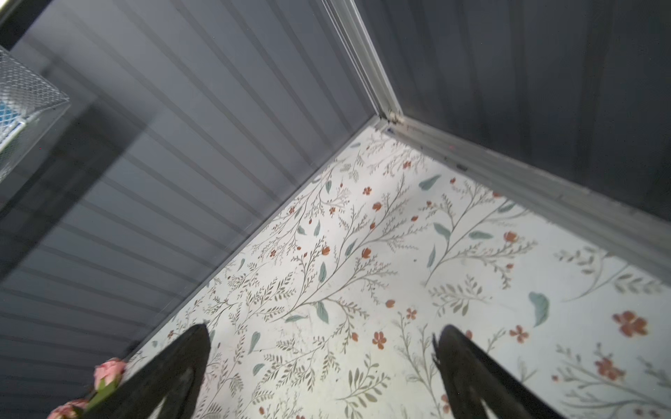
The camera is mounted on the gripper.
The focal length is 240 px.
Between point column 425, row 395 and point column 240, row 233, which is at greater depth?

Looking at point column 425, row 395 and point column 240, row 233, the one further back is point column 240, row 233.

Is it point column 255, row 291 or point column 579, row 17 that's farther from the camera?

Of point column 255, row 291 and point column 579, row 17, the more distant from the viewpoint is point column 255, row 291.

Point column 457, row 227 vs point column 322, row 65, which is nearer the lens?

For point column 457, row 227 versus point column 322, row 65, closer to the camera is point column 457, row 227.

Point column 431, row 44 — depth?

From the viewpoint of this photo, point column 431, row 44 is 0.302 meters away.

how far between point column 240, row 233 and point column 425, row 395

In the real scene, point column 240, row 233 and point column 425, row 395 are separated by 0.461 meters, point to point.

